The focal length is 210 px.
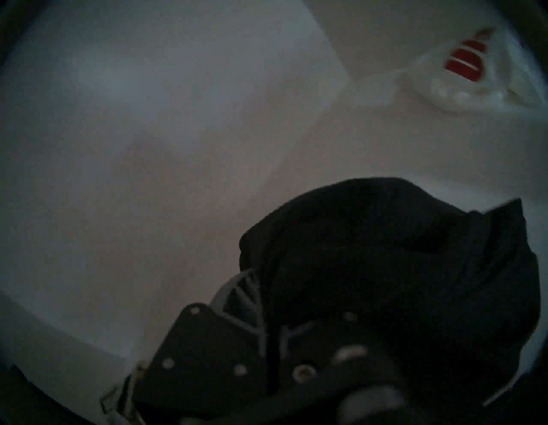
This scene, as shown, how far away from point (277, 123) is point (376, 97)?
22.4 centimetres

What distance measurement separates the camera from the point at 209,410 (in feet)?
0.14

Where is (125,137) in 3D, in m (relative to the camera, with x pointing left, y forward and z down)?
(0.266, 0.342, -0.133)

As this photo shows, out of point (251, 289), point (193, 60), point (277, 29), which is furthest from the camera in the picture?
point (277, 29)

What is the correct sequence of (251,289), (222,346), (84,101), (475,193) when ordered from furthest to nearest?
(84,101), (475,193), (251,289), (222,346)

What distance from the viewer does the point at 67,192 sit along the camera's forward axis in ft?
1.02

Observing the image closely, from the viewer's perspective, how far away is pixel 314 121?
0.53 metres

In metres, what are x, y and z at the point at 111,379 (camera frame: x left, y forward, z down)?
(0.364, 0.358, 0.380)

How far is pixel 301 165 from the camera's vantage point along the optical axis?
0.44 meters

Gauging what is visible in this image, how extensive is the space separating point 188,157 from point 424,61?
1.535 ft

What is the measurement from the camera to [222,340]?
65mm

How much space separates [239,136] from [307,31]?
31.8cm

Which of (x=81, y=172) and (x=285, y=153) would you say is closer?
(x=81, y=172)

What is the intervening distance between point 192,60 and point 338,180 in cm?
35.5

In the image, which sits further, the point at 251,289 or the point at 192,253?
the point at 192,253

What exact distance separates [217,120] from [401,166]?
34.5 centimetres

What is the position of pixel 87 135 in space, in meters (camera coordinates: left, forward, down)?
(0.325, 0.308, -0.132)

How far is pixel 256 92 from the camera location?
43.6 cm

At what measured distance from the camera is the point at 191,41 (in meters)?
0.35

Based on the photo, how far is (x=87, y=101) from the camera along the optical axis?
29.2 cm

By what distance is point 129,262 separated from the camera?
0.40 meters

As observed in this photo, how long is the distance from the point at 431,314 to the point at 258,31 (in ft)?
1.80

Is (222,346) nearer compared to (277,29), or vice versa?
(222,346)
